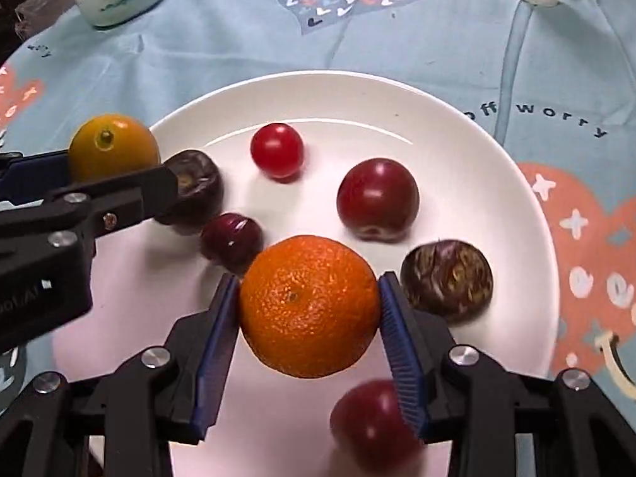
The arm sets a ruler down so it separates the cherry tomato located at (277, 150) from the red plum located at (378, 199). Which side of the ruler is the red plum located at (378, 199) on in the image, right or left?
Right.
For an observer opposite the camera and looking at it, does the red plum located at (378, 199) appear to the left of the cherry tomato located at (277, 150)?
Yes.
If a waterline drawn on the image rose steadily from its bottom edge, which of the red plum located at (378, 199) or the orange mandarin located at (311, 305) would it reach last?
The red plum.
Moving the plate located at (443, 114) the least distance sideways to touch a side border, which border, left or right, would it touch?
Right.
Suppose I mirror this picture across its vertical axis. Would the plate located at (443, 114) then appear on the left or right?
Left.
